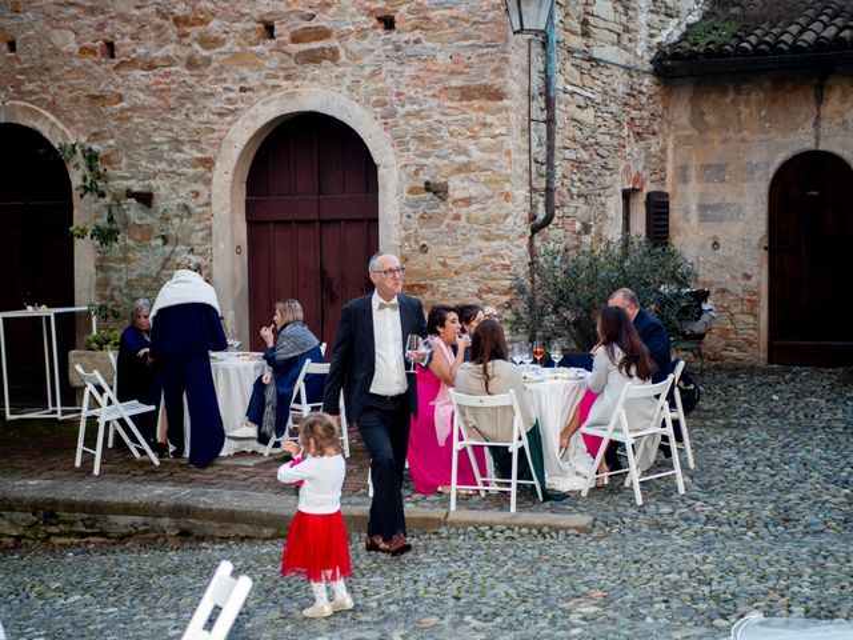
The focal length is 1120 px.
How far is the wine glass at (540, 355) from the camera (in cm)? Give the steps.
Endpoints: (538, 341), (538, 364)
Physical span: about 16.3 cm
Span in the image = 364 - 341 = 23 px
Depth = focal length * physical span / span in the image = 1120 * 16.3 / 23 = 793.7 cm
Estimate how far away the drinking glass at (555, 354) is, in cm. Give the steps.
Endpoints: (554, 340), (558, 367)
Physical span: about 19.2 cm
Span in the image = sqrt((558 - 554)^2 + (367 - 340)^2) = 27 px
Depth = focal length * physical span / span in the image = 1120 * 19.2 / 27 = 796.4 cm
